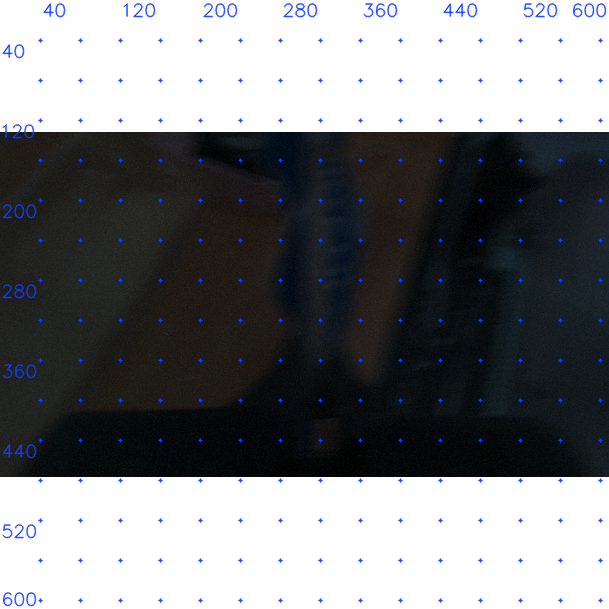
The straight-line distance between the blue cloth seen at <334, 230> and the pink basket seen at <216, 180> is 43 cm.
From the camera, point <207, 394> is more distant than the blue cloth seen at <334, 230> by 29 cm.
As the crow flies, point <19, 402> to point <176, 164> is 37 cm.
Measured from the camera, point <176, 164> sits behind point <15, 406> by 9 cm.
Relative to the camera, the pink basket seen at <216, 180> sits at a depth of 53 cm.
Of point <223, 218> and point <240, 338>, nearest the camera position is point <240, 338>.
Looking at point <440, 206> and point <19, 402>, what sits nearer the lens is point <19, 402>.
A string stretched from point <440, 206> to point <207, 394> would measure 48 cm.
